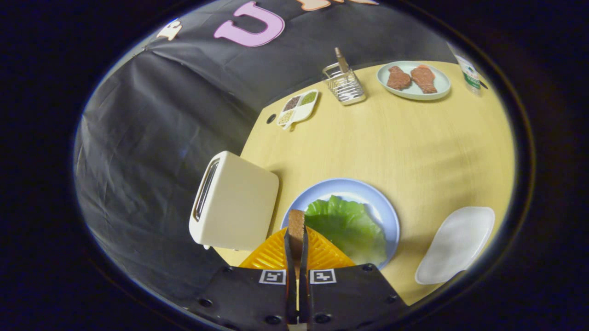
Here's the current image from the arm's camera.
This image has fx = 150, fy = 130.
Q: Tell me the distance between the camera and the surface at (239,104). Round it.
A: approx. 0.76 m
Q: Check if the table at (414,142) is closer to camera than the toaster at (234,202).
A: yes
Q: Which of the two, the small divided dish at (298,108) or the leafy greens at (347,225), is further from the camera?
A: the small divided dish
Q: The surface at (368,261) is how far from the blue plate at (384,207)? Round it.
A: approx. 0.09 m
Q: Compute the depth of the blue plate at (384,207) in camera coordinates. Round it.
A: approx. 0.19 m
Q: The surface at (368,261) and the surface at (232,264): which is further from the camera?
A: the surface at (232,264)
